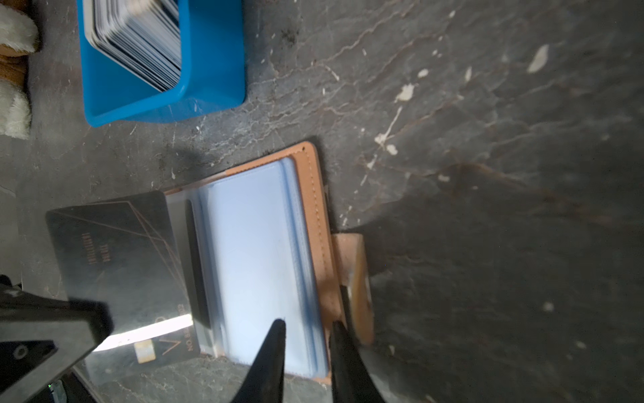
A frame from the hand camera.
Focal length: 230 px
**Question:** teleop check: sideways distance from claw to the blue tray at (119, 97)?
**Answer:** Something like 10.7 cm to the left.

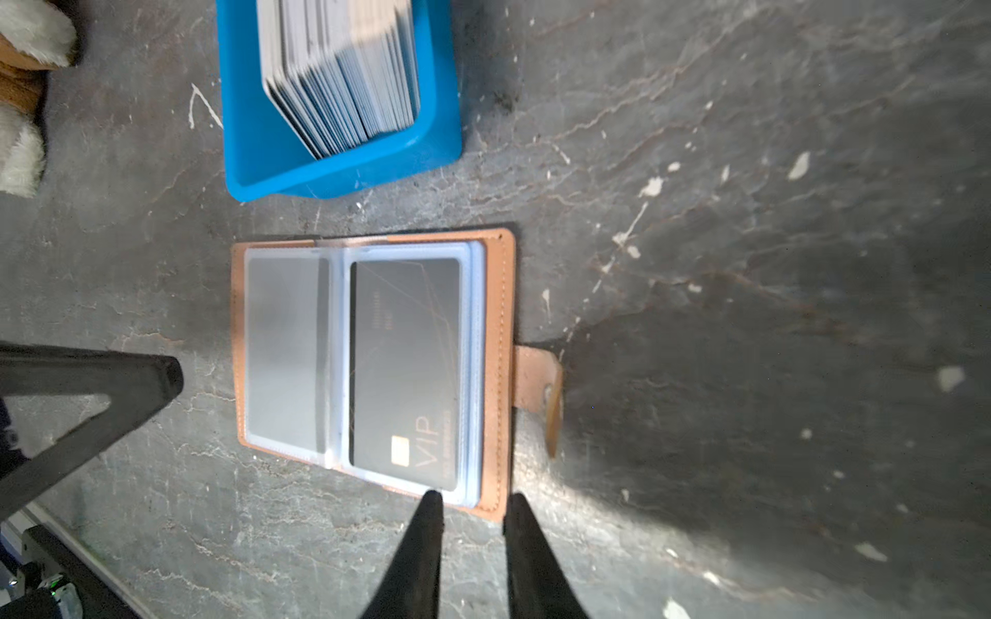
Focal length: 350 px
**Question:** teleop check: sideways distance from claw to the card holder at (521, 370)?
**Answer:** Something like 1.9 cm to the right.

